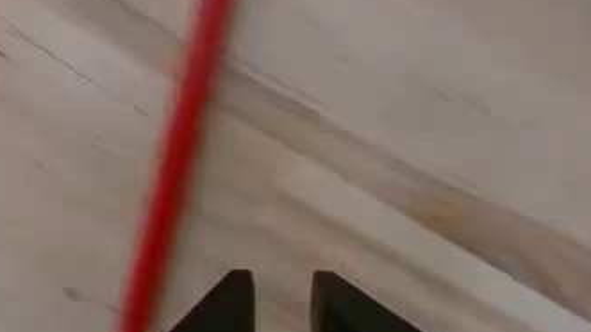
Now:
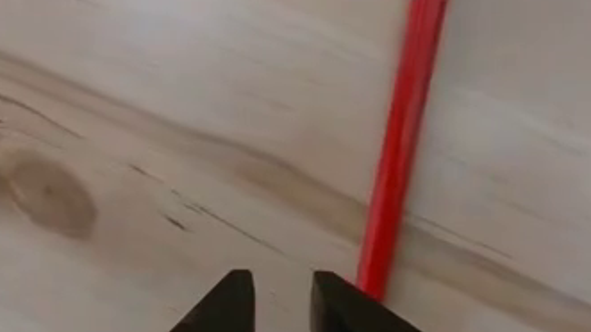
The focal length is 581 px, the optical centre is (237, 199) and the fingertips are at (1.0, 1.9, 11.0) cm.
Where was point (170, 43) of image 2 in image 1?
out of view
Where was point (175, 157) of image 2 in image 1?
out of view
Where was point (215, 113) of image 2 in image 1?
out of view
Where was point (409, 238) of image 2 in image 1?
[227, 79]
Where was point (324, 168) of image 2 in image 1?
[146, 0]
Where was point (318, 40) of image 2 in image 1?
out of view
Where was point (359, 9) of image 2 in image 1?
out of view
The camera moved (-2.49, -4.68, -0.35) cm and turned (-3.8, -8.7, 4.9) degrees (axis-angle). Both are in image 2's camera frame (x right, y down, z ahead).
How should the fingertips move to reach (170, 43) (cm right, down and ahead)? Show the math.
Same point in image 1: out of view, so can't triangulate
Depth by eye ~ 13.7 cm
Right of the camera = (x - centre x) * depth / focal length = (170 - 237) * 13.7 / 581 = -1.6 cm
Down from the camera = (y - centre y) * depth / focal length = (43 - 199) * 13.7 / 581 = -3.7 cm
From the fingertips = (right, down, depth) - fingertips = (-1.6, -3.7, 13.7) - (1.0, 1.9, 11.0) = (-2.6, -5.6, 2.7) cm
Between the fingers? no
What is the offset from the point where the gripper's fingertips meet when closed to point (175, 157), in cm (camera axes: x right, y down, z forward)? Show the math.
Same point in image 1: out of view, so can't triangulate
Depth by eye ~ 14.2 cm
Right of the camera = (x - centre x) * depth / focal length = (175 - 237) * 14.2 / 581 = -1.5 cm
Down from the camera = (y - centre y) * depth / focal length = (157 - 199) * 14.2 / 581 = -1.0 cm
From the fingertips = (right, down, depth) - fingertips = (-1.5, -1.0, 14.2) - (1.0, 1.9, 11.0) = (-2.5, -2.9, 3.2) cm
Between the fingers? no
